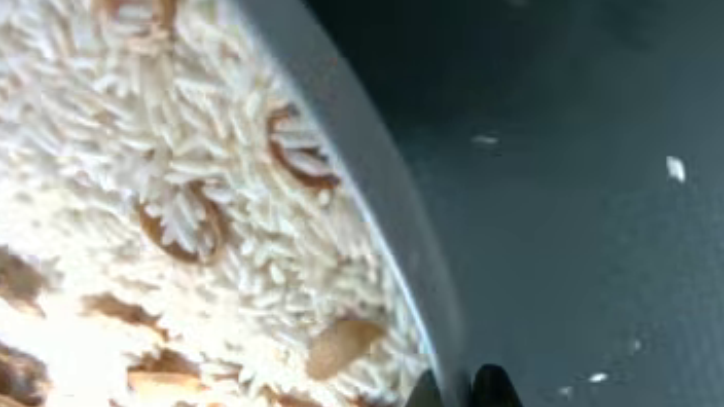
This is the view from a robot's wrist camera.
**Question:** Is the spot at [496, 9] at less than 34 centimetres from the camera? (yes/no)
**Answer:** yes

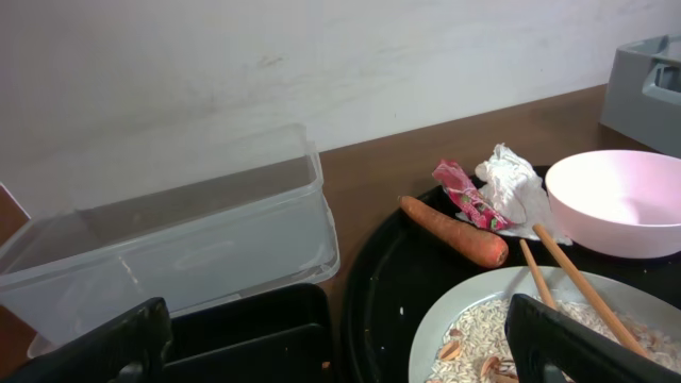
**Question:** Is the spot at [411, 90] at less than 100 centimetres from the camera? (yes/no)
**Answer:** yes

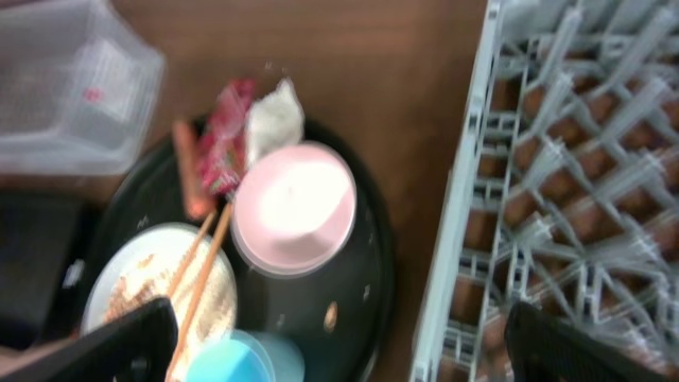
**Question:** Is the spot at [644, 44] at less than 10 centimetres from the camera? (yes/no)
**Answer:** no

